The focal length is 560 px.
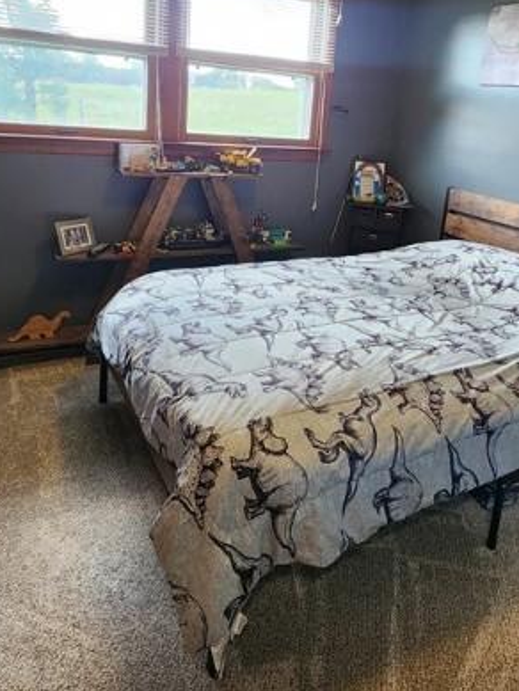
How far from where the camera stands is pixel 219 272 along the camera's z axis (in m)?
2.66

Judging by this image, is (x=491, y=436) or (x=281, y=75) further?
(x=281, y=75)

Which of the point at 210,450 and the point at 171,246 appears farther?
the point at 171,246

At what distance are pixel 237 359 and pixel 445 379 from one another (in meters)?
0.68

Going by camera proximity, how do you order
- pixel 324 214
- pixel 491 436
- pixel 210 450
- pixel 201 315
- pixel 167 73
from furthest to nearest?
pixel 324 214
pixel 167 73
pixel 201 315
pixel 491 436
pixel 210 450

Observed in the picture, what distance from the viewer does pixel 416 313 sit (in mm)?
2393

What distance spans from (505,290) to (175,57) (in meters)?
2.19

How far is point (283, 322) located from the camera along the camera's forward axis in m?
2.21

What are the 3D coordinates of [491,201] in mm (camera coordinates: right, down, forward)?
(1382, -870, 3130)

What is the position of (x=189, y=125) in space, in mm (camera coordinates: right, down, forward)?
(-420, -1344, 3189)

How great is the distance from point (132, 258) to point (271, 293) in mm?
1050

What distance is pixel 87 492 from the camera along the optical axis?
91.6 inches

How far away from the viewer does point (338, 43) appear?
3.34 meters

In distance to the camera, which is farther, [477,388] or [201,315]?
[201,315]

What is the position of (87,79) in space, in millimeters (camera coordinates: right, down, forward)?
(-931, -1463, 2861)

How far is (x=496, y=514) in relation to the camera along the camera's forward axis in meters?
2.07

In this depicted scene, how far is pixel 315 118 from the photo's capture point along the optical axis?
11.4 feet

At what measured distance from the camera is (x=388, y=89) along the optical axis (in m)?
3.65

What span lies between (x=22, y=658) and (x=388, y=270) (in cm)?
212

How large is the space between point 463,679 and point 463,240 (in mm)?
2305

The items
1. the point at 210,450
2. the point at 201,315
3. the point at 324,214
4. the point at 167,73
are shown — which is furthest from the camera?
the point at 324,214

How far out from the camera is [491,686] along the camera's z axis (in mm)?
1696

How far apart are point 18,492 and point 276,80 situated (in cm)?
263
